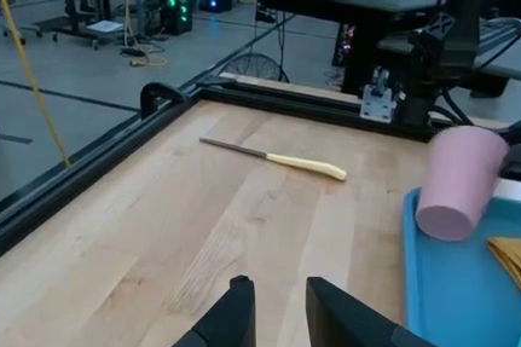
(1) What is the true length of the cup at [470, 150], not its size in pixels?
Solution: 0.116 metres
